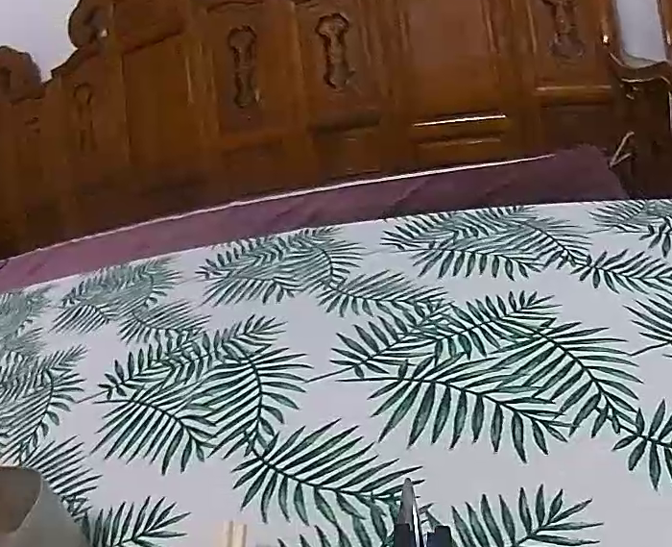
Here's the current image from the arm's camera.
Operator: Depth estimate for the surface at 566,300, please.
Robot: Roughly 41.4 cm.
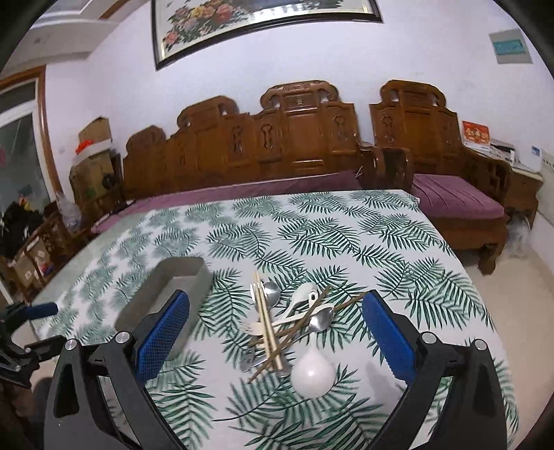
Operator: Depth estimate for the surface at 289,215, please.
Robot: Roughly 62.8 cm.
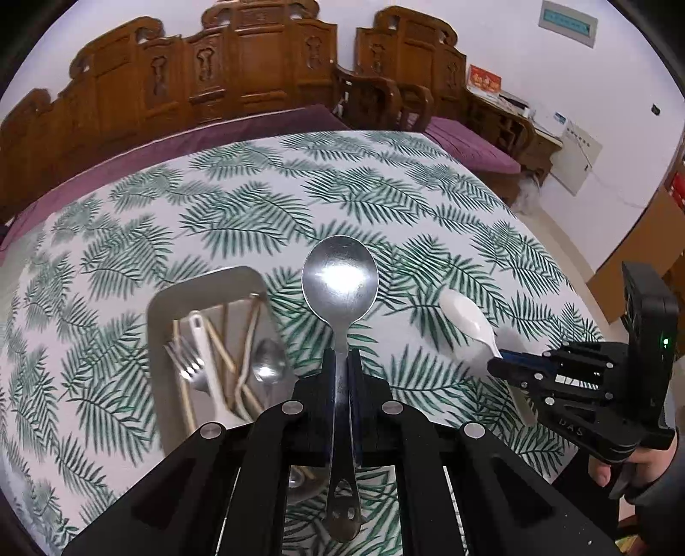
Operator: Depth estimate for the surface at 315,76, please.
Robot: Roughly 91.1 cm.
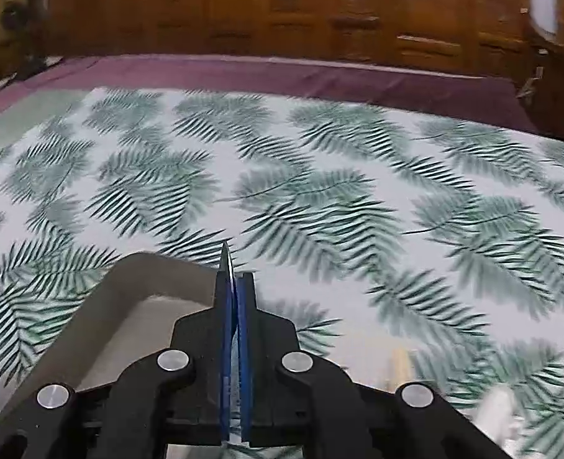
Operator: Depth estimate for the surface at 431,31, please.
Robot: Roughly 102.8 cm.
